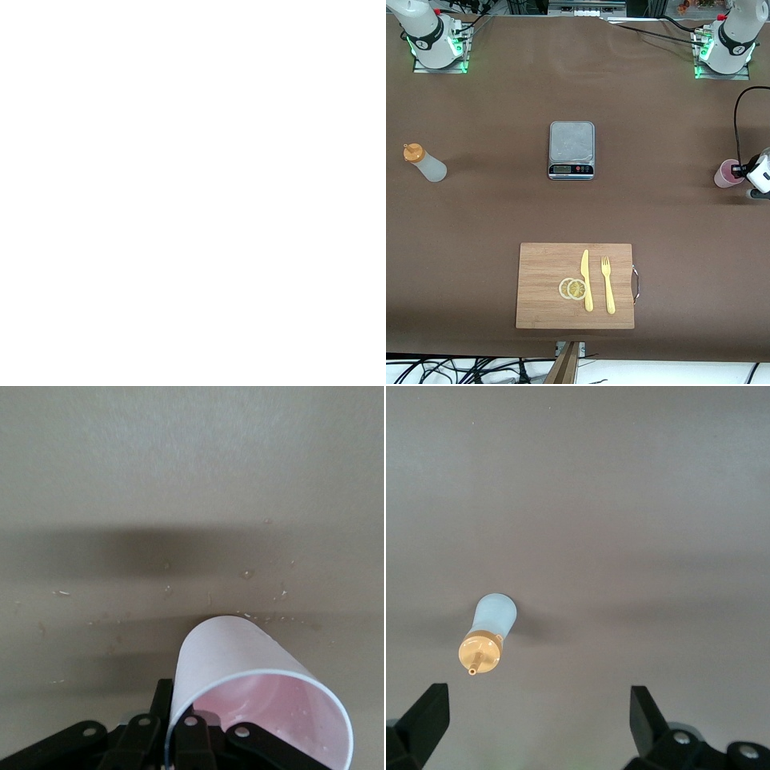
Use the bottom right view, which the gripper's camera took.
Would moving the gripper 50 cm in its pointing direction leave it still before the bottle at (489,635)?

no

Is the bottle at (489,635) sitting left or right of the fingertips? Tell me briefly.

To center on the bottle at (489,635), the arm must translate left.

